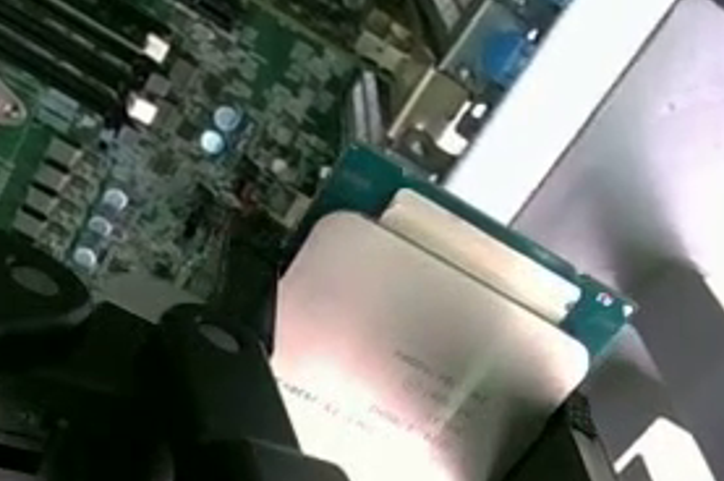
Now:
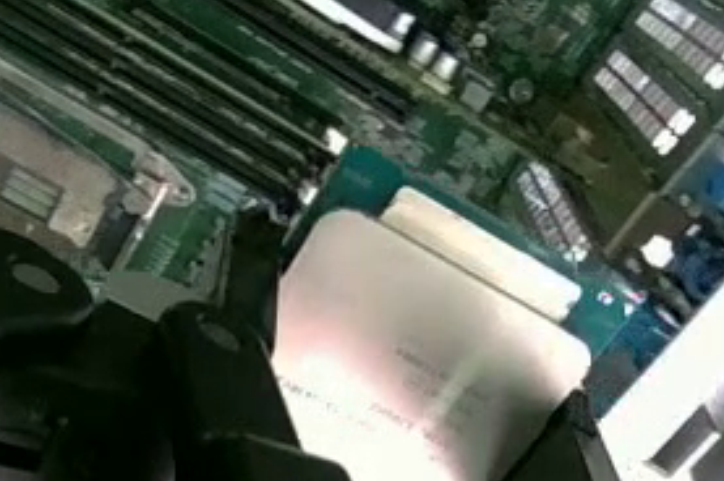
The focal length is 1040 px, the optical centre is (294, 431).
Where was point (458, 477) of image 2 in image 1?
moved
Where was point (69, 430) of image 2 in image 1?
on the gripper
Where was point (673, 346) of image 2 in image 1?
hidden
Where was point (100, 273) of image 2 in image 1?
out of view
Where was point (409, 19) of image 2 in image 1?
out of view
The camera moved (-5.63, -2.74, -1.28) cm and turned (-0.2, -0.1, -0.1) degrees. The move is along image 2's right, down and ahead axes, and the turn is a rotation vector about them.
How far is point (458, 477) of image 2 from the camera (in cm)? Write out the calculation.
Match in image 1: it moved, so can't triangulate
Estimated depth ≈ 15.3 cm
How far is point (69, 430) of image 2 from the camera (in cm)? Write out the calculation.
Match in image 1: it moves with the camera, so can't triangulate
Estimated depth ≈ 11.0 cm
